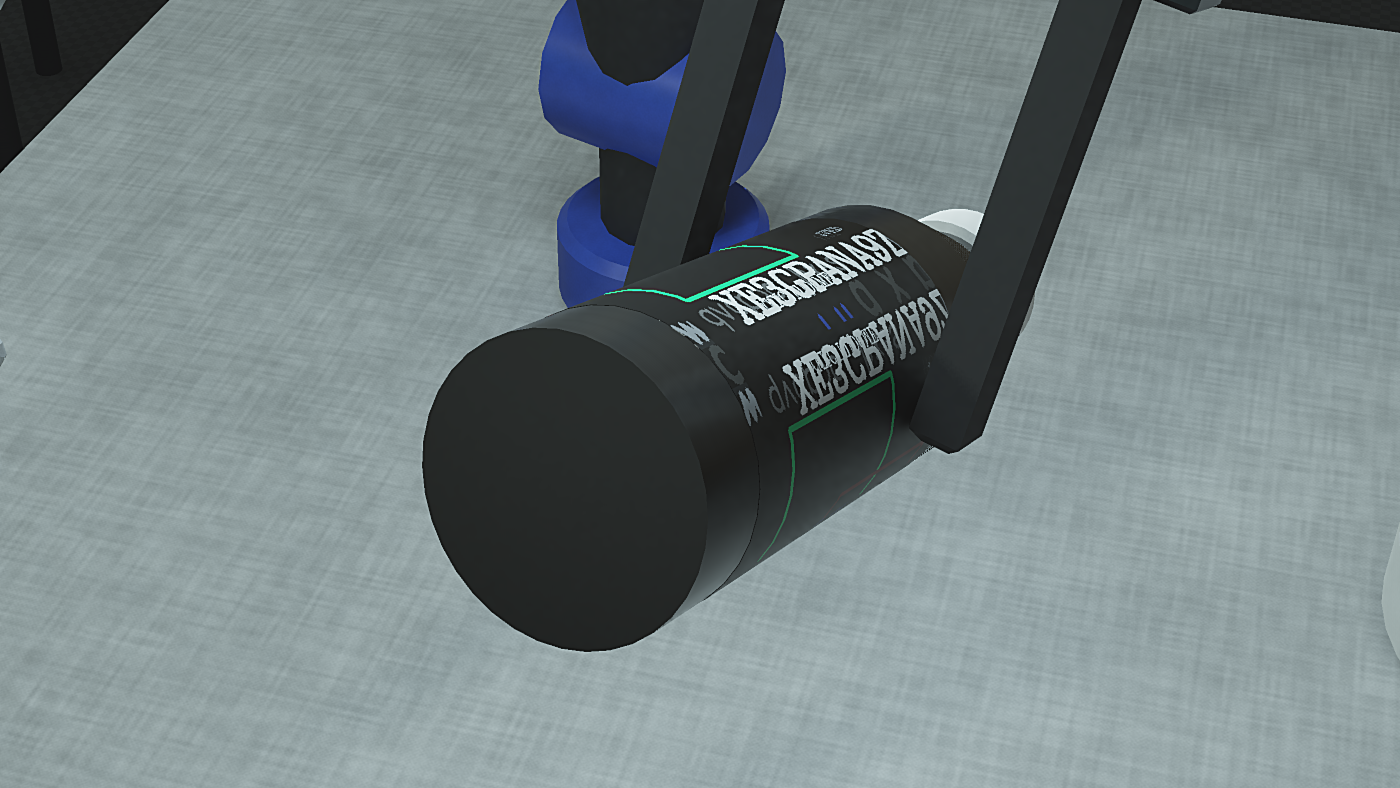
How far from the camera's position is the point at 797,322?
12.74 inches

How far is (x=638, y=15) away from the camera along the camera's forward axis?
2.415 feet

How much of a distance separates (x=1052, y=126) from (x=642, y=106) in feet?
1.472

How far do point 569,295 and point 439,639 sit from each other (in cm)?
17.6

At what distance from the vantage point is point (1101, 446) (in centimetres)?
77.9

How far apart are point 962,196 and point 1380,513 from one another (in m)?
0.233

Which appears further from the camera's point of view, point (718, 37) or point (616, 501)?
point (718, 37)

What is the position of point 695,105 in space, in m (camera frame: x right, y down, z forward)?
(-0.001, -0.047, 0.354)

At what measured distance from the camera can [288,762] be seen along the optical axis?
2.162 feet

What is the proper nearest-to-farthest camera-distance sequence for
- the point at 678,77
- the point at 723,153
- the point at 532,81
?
the point at 723,153
the point at 678,77
the point at 532,81

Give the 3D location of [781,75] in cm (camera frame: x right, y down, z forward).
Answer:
(3.0, -11.6, 79.7)

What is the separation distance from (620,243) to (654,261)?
0.451 m

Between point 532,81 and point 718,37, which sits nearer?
point 718,37

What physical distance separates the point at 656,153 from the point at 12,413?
9.88 inches

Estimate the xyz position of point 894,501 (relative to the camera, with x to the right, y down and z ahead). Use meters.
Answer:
(0.067, 0.037, 0.755)

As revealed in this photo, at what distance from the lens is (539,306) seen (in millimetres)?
841

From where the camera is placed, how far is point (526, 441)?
0.301 metres

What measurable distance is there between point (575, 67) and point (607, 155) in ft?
0.127

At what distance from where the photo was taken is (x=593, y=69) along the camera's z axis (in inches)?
30.32

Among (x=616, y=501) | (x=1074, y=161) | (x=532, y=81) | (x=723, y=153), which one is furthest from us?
(x=532, y=81)

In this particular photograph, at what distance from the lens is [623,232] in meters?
0.812

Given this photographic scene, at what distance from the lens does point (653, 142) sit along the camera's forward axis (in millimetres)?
770
